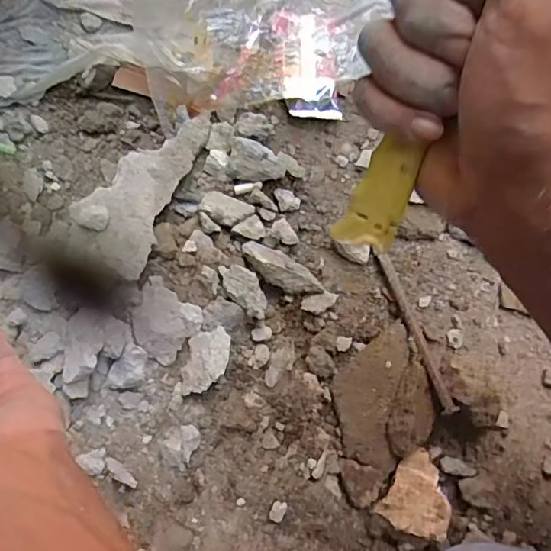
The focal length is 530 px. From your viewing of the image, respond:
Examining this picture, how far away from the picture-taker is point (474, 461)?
0.450m

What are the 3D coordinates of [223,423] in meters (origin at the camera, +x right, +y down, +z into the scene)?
(-0.041, 0.117, 0.415)

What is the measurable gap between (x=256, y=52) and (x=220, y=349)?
0.283m

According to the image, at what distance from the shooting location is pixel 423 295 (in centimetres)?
47.6

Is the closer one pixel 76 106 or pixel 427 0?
pixel 427 0

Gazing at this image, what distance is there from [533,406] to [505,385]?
0.030 m

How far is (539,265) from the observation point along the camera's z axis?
238mm

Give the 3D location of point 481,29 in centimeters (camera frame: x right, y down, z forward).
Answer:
(7.6, -9.1, 19.4)

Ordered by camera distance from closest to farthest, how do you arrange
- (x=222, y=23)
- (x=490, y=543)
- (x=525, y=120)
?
1. (x=525, y=120)
2. (x=490, y=543)
3. (x=222, y=23)

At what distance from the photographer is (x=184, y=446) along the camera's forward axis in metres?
0.406

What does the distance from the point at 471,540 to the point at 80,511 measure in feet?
1.059

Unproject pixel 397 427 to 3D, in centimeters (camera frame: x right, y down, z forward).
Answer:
(9.7, 12.2, 42.0)

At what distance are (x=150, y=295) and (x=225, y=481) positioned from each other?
0.161 meters

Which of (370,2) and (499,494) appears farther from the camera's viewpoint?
(370,2)

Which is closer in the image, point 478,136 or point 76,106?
point 478,136

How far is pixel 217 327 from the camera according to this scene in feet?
1.427

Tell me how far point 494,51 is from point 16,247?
400mm

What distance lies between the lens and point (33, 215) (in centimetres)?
46.2

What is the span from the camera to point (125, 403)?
0.431 metres

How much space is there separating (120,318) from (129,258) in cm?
5.6

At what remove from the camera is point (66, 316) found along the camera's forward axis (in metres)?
0.446

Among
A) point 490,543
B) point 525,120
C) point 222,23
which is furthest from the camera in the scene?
point 222,23

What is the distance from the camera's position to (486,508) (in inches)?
17.27
